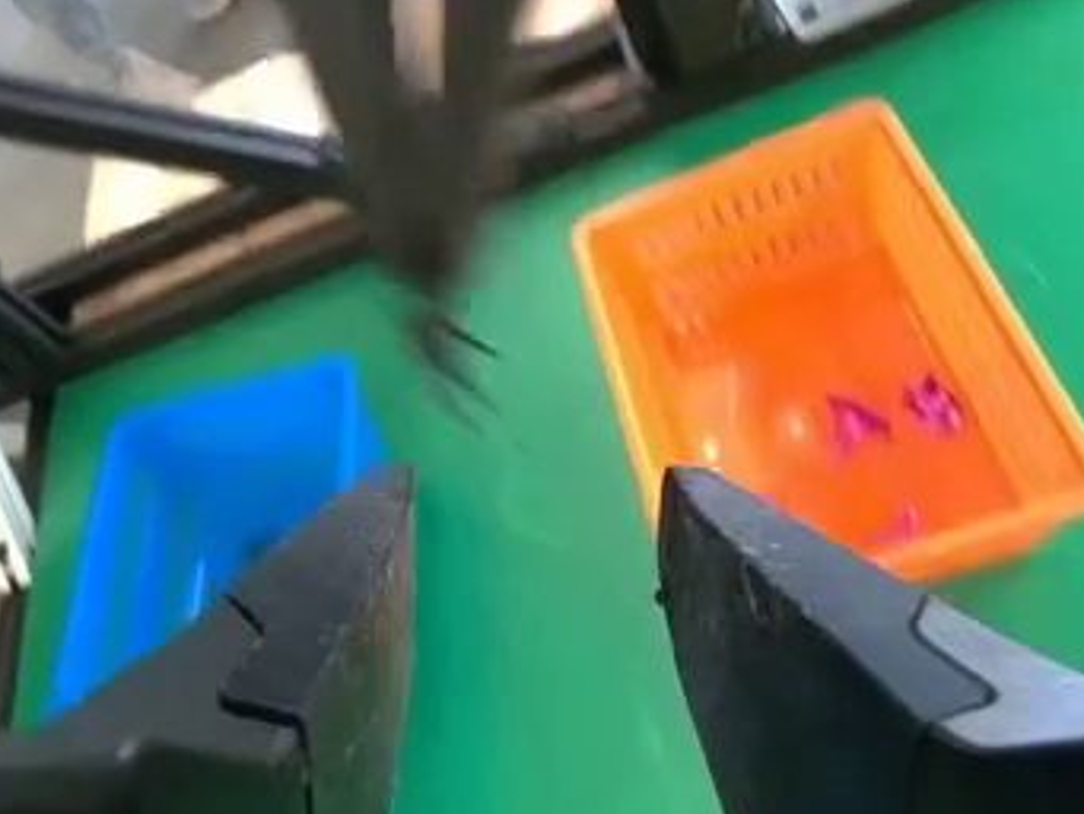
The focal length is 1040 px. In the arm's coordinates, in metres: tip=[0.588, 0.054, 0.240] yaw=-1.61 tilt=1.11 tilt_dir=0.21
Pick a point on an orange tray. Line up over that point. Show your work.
Orange tray: pixel (974, 351)
Spot straight below the gripper: below the picture
Offset right in the picture ≈ 0.065 m
Offset up in the picture ≈ 0.143 m
Picture right, in the arm's axes = (cos(yaw), sin(yaw)) = (cos(-1.61), sin(-1.61)) = (-0.039, -0.999)
Picture up, in the arm's axes = (-sin(yaw), cos(yaw)) = (0.999, -0.039)
Move = offset right × picture right + offset up × picture up = 0.065 × (-0.039, -0.999) + 0.143 × (0.999, -0.039) = (0.140, -0.071) m
Goal = tip + move = (0.588, 0.054) + (0.140, -0.071) = (0.728, -0.017) m
Distance to move = √(0.140² + (-0.071)²) = 0.157 m
Lined up before moving (within 0.02 m)? 0.157 ≥ 0.02, so no
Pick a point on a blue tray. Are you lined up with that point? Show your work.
Blue tray: pixel (233, 456)
Spot straight below the gripper: below the picture
Offset right in the picture ≈ -0.204 m
Offset up in the picture ≈ 0.177 m
Picture right, in the arm's axes = (cos(yaw), sin(yaw)) = (cos(-1.61), sin(-1.61)) = (-0.039, -0.999)
Picture up, in the arm's axes = (-sin(yaw), cos(yaw)) = (0.999, -0.039)
Move = offset right × picture right + offset up × picture up = -0.204 × (-0.039, -0.999) + 0.177 × (0.999, -0.039) = (0.185, 0.197) m
Goal = tip + move = (0.588, 0.054) + (0.185, 0.197) = (0.773, 0.251) m
Distance to move = √(0.185² + 0.197²) = 0.270 m
Lined up (within 0.02 m)? 0.270 ≥ 0.02, so no
